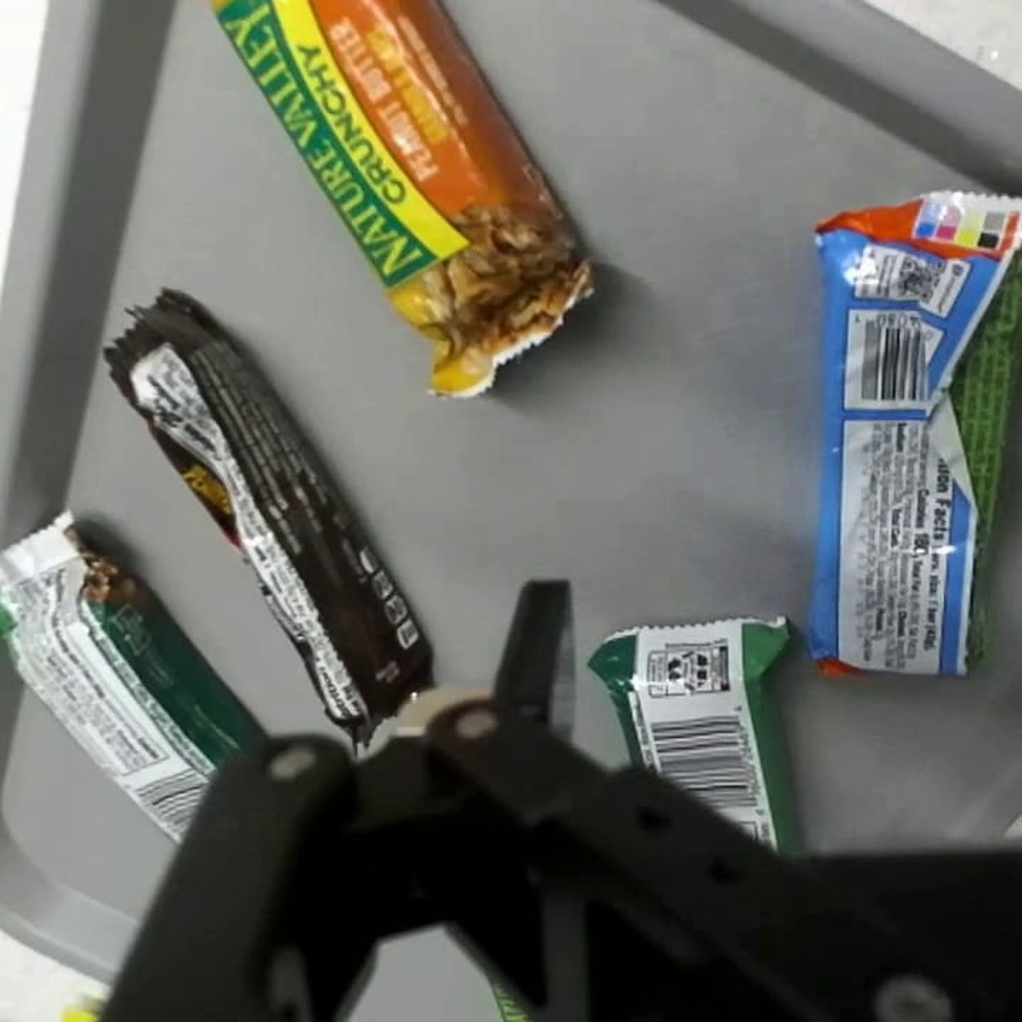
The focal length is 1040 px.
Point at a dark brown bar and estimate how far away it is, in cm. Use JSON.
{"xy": [271, 511], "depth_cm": 27.3}
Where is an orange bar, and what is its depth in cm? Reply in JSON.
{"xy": [427, 179], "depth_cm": 22.3}
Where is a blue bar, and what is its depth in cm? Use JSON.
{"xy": [896, 483], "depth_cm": 24.7}
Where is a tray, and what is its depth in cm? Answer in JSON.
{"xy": [704, 426], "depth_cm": 26.7}
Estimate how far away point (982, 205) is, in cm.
22.4
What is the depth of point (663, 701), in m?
0.283
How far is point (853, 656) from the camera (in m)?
0.274
